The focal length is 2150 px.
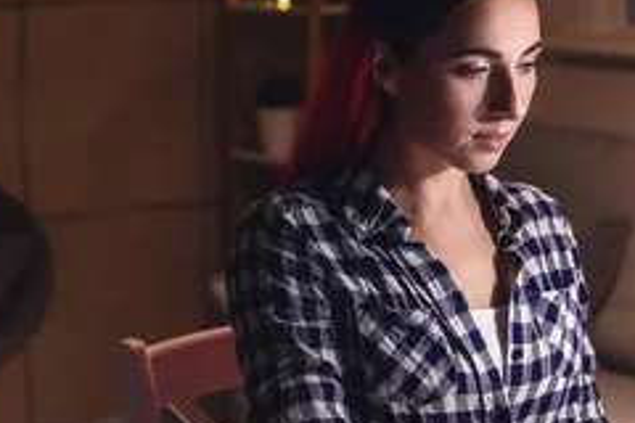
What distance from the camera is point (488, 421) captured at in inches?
93.7

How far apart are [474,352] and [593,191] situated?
8.52ft

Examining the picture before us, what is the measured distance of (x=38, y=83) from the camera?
18.9 feet

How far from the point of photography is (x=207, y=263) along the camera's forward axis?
6169 millimetres

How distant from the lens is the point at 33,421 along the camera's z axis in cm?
585

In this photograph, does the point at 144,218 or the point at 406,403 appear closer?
the point at 406,403

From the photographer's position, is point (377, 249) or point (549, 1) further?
point (549, 1)

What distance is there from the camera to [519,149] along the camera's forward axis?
17.0 ft

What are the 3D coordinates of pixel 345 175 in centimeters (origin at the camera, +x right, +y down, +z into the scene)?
(3, -4, 243)

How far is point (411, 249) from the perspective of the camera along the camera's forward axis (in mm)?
2410

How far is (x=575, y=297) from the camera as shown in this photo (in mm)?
2552

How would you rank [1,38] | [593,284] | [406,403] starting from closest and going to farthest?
1. [406,403]
2. [593,284]
3. [1,38]

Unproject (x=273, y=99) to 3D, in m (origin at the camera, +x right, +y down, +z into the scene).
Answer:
(-0.12, -0.30, 5.83)

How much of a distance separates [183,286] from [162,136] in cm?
44

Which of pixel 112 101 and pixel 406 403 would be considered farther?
pixel 112 101

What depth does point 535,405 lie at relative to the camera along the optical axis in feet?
7.94

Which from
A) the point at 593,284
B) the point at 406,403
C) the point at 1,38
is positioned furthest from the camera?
the point at 1,38

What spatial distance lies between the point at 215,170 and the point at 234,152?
211 mm

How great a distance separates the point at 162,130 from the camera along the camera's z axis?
6.02 meters

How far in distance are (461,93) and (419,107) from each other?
6 centimetres

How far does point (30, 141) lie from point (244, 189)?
70cm

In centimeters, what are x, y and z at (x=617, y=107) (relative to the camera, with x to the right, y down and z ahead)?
(76, -26, 539)

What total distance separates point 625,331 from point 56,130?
6.03ft
